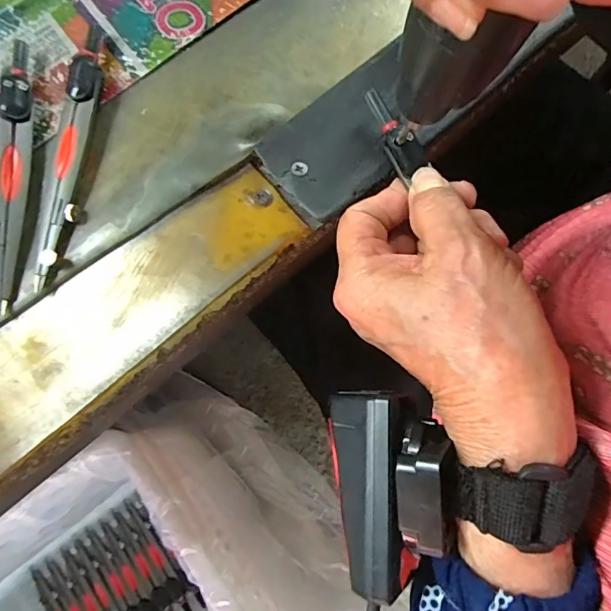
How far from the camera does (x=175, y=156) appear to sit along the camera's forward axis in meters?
0.21

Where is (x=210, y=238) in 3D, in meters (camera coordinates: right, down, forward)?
(-0.042, -0.031, 0.211)

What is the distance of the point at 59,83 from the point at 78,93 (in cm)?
2.4

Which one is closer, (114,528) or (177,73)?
(177,73)

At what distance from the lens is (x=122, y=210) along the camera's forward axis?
0.21 metres

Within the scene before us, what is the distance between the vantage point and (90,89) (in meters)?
0.22

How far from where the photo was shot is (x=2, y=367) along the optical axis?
0.21m

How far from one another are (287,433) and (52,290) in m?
0.66

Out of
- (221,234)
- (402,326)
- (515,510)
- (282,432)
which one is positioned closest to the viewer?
(515,510)

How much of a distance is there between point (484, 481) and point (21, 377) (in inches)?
7.47

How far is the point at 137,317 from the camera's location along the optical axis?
0.668 ft

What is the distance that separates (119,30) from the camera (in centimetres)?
23.6

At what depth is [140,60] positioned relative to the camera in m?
0.23

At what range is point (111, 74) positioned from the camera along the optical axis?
0.23m

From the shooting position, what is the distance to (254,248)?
0.21 meters

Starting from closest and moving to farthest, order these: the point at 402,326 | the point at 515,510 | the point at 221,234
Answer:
the point at 515,510 < the point at 402,326 < the point at 221,234

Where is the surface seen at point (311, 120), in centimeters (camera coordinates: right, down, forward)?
(0.4, -8.6, 21.1)

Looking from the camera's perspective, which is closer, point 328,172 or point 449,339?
point 449,339

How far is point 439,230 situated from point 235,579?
0.862 ft

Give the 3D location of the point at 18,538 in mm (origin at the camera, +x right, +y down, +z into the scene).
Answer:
(-198, 161, 335)

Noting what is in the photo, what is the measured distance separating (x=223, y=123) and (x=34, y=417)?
15.4cm

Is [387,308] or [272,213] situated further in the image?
[272,213]

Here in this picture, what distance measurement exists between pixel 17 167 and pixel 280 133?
0.400ft
